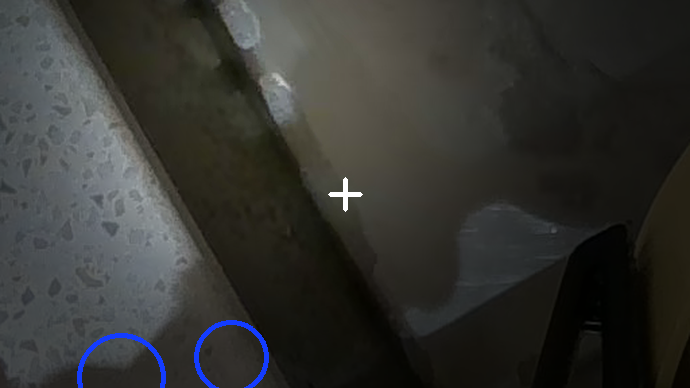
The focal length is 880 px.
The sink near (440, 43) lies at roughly 18.9 in from the camera.
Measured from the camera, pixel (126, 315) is 9.8 in away.
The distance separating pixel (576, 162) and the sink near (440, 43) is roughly 3.8 in.
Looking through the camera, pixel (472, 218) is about 17.9 in away.
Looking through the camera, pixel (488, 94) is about 18.5 in away.
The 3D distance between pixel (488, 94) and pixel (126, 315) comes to 10.7 in.
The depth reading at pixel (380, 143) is 18.5 in.
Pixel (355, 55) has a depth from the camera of 19.0 in.
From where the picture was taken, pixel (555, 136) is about 18.0 in away.
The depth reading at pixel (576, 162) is 17.9 in.
